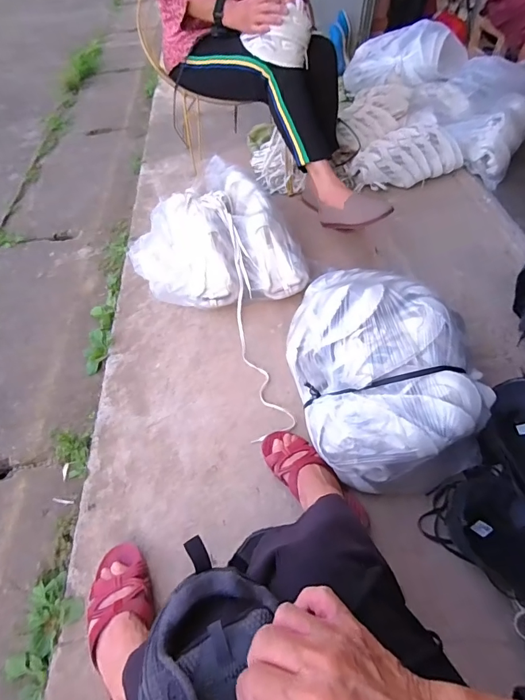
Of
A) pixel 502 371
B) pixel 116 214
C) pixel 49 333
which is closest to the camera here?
pixel 502 371

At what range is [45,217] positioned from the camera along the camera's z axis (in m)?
1.35

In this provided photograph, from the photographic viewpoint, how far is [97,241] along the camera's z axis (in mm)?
1287

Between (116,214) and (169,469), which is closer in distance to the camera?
(169,469)

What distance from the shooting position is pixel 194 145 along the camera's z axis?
1242mm

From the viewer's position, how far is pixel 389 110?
4.353ft

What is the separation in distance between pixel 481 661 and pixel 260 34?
1273 millimetres

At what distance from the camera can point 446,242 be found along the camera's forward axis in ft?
3.52

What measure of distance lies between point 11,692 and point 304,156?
118.4 centimetres

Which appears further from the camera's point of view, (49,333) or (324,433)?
(49,333)

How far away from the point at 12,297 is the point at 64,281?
0.15 m

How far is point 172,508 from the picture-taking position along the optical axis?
2.502 ft

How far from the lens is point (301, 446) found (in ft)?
2.56

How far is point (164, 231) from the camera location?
1.07 metres

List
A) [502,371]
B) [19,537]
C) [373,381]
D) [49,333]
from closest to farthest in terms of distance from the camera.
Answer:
[373,381] < [19,537] < [502,371] < [49,333]

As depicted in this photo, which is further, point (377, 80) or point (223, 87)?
point (377, 80)

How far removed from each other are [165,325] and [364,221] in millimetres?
560

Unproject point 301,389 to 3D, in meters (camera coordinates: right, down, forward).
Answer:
(0.073, 0.074, 0.782)

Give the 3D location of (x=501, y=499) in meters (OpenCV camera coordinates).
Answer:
(0.381, 0.237, 0.673)

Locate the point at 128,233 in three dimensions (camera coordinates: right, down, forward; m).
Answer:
(-0.414, -0.363, 1.257)

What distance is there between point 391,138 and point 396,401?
0.97 meters

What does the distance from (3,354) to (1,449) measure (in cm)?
25.9

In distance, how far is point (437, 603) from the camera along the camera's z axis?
672 millimetres
